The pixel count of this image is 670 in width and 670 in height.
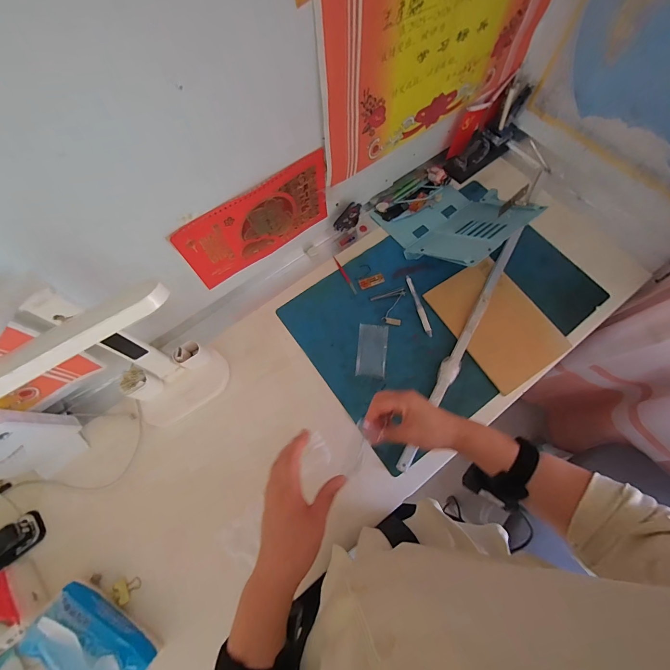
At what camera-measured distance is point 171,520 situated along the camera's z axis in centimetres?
52.2

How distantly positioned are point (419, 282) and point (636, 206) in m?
0.469

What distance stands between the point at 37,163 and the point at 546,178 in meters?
1.011

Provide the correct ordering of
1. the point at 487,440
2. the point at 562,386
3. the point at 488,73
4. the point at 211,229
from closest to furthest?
the point at 487,440 → the point at 211,229 → the point at 488,73 → the point at 562,386

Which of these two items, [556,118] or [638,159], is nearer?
[638,159]

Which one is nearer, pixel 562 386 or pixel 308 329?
pixel 308 329

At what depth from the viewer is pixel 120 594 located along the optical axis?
0.488m

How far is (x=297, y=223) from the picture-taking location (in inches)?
23.84

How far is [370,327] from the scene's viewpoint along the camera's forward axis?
628 mm

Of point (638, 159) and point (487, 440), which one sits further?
point (638, 159)

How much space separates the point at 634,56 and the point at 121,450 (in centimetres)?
114.8

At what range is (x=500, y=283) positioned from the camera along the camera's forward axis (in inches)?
25.79

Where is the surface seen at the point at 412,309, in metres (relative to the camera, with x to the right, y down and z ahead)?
(0.155, -0.051, 0.644)

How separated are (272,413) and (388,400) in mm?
252

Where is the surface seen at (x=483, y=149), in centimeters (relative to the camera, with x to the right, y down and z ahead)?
(34.4, -42.8, 74.0)

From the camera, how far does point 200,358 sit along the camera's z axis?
23.35 inches

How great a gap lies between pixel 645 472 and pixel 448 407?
766 millimetres

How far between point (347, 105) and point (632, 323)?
2.341 feet

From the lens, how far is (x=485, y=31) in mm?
529

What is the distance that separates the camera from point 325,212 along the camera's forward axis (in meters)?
0.635

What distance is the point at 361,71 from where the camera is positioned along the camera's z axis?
1.452 ft

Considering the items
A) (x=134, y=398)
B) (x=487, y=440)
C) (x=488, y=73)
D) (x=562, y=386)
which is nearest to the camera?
(x=487, y=440)

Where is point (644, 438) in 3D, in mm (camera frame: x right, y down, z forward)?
(796, 266, 824)
